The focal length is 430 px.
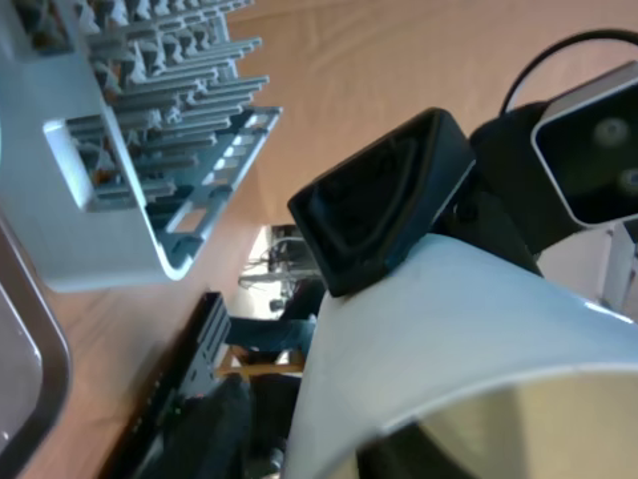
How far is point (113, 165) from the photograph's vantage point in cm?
26.8

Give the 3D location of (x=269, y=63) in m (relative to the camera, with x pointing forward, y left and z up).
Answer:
(0.767, 0.090, 0.315)

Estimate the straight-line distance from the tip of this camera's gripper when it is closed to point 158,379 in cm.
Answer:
40.9

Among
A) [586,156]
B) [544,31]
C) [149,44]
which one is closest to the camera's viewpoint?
[586,156]

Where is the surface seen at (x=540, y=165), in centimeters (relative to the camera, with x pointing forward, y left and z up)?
(15.3, -7.6, 2.6)

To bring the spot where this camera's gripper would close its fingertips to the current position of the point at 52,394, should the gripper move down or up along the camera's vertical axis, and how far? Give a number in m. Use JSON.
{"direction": "down", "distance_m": 0.078}

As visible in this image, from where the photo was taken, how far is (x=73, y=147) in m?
0.262

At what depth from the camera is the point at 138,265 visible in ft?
0.969

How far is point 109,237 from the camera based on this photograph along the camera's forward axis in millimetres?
285

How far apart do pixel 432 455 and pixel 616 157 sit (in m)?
0.125

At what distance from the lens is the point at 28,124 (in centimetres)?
24.7

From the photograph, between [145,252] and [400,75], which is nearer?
[145,252]

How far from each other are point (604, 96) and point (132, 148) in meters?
0.392

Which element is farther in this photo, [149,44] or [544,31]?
[544,31]

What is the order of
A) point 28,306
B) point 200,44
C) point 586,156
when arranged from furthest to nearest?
point 200,44, point 28,306, point 586,156

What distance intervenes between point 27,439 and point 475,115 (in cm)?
79.1

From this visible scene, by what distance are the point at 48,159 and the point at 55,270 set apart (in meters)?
0.087

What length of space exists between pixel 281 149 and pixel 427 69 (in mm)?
297

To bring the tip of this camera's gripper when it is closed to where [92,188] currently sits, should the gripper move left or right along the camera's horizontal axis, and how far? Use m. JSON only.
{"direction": "left", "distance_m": 0.145}

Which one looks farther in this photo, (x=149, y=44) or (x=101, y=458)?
(x=149, y=44)

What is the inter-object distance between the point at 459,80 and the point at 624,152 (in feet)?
2.281

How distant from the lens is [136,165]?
1.312 ft

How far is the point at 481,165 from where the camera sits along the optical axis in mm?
167

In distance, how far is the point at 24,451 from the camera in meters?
0.274

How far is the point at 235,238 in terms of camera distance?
0.716 meters

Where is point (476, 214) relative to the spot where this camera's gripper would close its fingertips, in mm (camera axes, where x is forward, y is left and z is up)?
(61, -62, 43)

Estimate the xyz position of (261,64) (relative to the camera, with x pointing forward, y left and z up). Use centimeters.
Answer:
(76.8, 10.5, 31.3)
